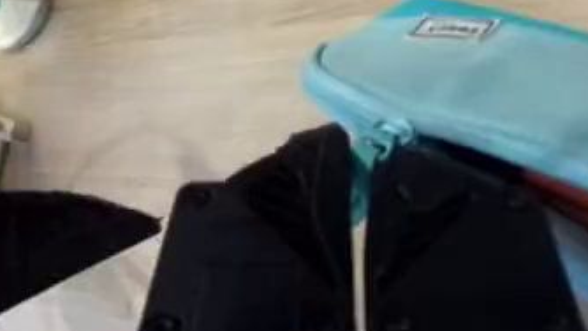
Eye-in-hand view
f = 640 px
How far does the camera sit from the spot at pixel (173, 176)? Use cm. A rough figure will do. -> 42
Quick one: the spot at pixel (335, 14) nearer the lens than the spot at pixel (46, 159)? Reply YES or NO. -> YES
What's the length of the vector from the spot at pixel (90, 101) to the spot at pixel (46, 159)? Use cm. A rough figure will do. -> 6
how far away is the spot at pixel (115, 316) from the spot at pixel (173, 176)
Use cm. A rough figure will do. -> 10
